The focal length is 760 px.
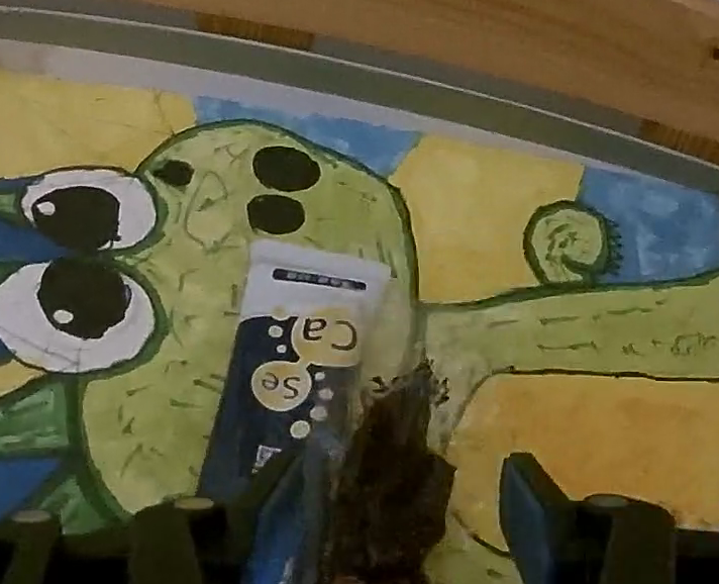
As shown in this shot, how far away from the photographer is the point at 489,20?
0.264 m

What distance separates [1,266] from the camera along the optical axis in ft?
0.735

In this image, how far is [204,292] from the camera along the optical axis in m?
0.232

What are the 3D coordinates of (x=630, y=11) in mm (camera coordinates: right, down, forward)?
(101, -106, 254)

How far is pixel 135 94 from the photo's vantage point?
0.279m

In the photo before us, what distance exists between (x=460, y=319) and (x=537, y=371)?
0.098 feet

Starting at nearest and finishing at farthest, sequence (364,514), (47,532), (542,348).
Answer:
(47,532) < (364,514) < (542,348)

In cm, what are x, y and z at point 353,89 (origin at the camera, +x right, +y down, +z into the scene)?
(-0.3, -7.7, 27.9)

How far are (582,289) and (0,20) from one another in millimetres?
252

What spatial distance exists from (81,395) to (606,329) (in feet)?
0.564

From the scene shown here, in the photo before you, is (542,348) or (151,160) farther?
(151,160)

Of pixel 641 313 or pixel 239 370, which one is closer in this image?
pixel 239 370

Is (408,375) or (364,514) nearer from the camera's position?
(364,514)

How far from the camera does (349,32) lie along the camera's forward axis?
0.893ft

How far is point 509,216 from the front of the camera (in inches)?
10.74

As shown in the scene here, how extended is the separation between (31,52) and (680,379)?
0.912ft

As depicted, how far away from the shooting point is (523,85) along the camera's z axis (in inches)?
10.90

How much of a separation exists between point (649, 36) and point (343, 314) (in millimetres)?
159

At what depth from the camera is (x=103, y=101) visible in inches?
10.84

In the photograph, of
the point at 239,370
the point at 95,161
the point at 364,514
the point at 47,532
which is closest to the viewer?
the point at 47,532

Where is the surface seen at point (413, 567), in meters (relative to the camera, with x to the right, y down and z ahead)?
(0.012, 0.064, 0.167)

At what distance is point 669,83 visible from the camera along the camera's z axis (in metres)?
0.268
